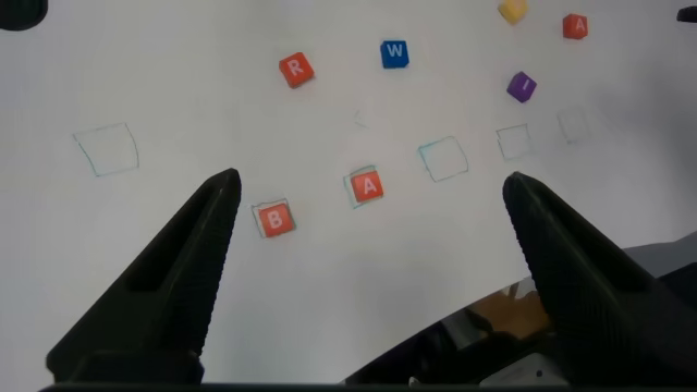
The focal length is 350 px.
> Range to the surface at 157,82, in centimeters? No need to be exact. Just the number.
38
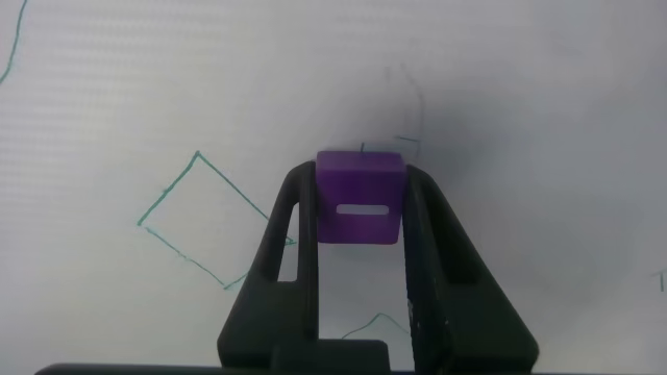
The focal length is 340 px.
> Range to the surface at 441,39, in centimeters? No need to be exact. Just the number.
10
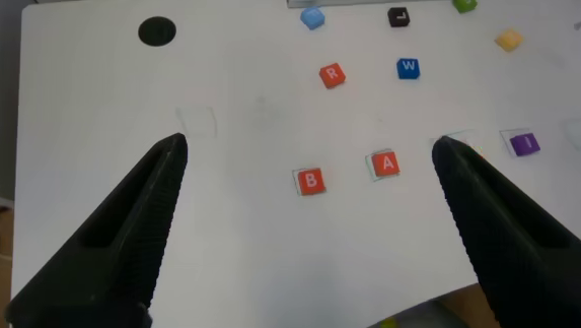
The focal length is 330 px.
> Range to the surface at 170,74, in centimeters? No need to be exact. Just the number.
49
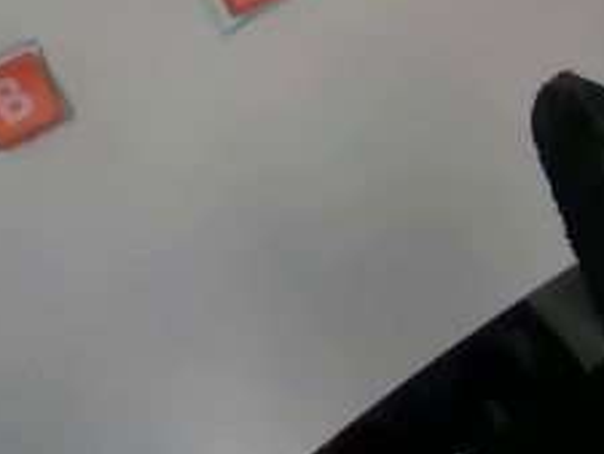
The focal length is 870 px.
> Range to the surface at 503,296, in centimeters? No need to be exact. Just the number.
41
